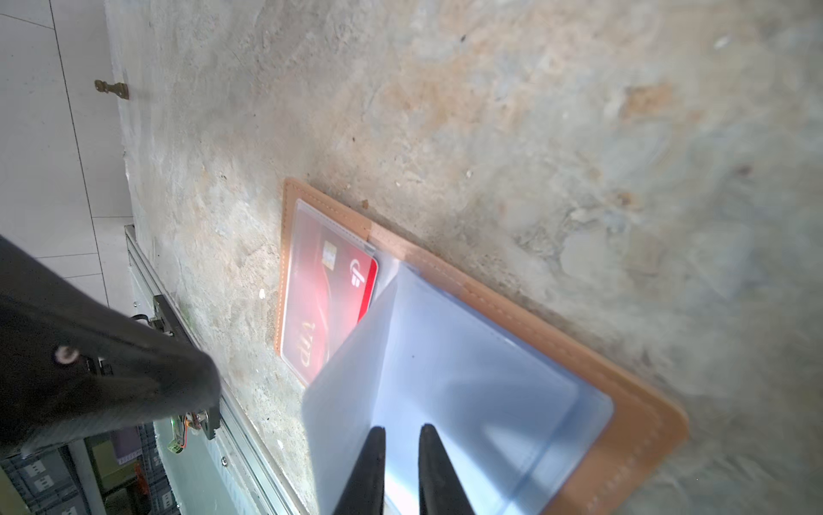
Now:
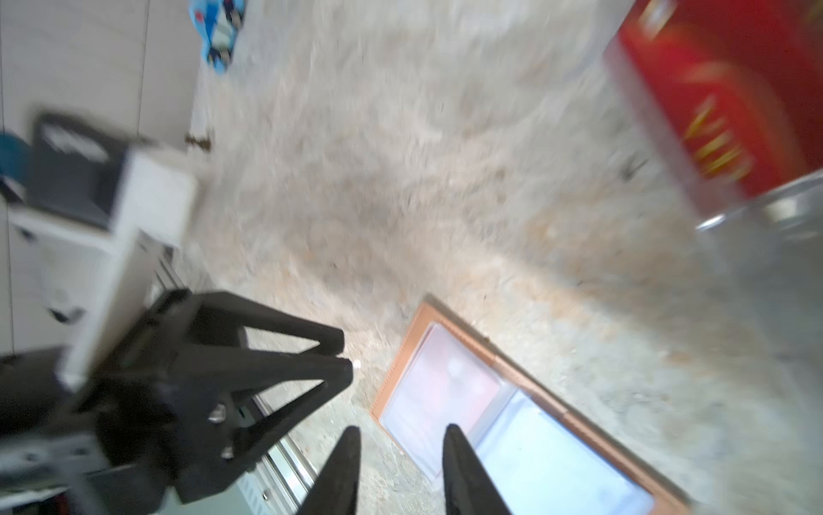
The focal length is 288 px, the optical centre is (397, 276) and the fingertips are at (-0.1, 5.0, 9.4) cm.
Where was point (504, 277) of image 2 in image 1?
[369, 93]
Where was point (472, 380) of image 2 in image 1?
[349, 268]
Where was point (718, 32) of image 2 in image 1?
out of view
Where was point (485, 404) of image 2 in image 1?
[366, 299]
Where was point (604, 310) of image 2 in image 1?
[504, 70]
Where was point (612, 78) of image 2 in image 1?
out of view
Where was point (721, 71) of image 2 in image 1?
out of view
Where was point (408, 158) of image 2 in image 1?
out of view
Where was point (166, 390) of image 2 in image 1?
out of view
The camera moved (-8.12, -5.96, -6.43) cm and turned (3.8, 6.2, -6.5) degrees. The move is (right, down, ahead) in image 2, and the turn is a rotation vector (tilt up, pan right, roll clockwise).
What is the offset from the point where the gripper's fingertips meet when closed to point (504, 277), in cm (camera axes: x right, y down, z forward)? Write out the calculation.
In image 1: (369, 93)
Lens distortion: small
Corrected for the turn = (369, 93) rotated by (-3.8, -6.2, 6.5) degrees = (358, 113)
Parallax in y = 113 − 277 = -164 px
Pixels from centre = 113 − 276 = -163 px
Depth = (focal length × move down − pixels from centre × move ahead) ÷ parallax = (288 × (-5.96) − (-163) × (-6.43)) ÷ (-164) = (-1716.48 − 1048.09) ÷ (-164) = -2764.57 ÷ (-164) = 16.9 cm
Right of the camera = (x − centre x) × depth ÷ focal length = (504 − 397) × 16.9 ÷ 288 = 6.3 cm
Down from the camera = (y − centre y) × depth ÷ focal length = (277 − 276) × 16.9 ÷ 288 = 0.1 cm
From the fingertips = (right, down, depth) − fingertips = (6.3, 0.1, 16.9) − (-0.1, 5.0, 9.4) = (6.4, -4.9, 7.5) cm
Between the fingers? no
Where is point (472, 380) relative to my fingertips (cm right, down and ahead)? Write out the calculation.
In image 1: (349, 268)
Lens distortion: small
Corrected for the turn = (349, 268) rotated by (-3.8, -6.2, 6.5) degrees = (316, 280)
Parallax in x = 316 − 472 = -156 px
Pixels from centre = 316 − 397 = -81 px
Depth = (focal length × move right − pixels from centre × move ahead) ÷ parallax = (288 × (-8.12) − (-81) × (-6.43)) ÷ (-156) = (-2338.56 − 520.83) ÷ (-156) = -2859.39 ÷ (-156) = 18.3 cm
Right of the camera ≈ 4.7 cm
Down from the camera ≈ 6.1 cm
From the fingertips = (right, down, depth) − fingertips = (4.7, 6.1, 18.3) − (-0.1, 5.0, 9.4) = (4.8, 1.1, 8.9) cm
Between the fingers? no
